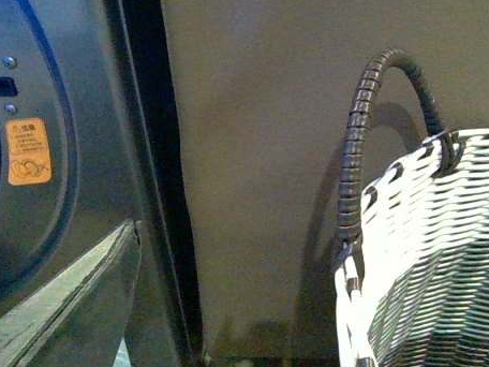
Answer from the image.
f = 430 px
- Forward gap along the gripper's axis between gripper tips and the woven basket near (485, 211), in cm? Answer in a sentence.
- In the gripper's forward direction, the gap from the tips to the woven basket near (485, 211) measures 19.1cm.
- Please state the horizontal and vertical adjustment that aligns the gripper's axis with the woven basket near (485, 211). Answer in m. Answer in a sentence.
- To line the gripper up with the woven basket near (485, 211) in its own frame, it should move 0.166m to the right and 0.161m down.
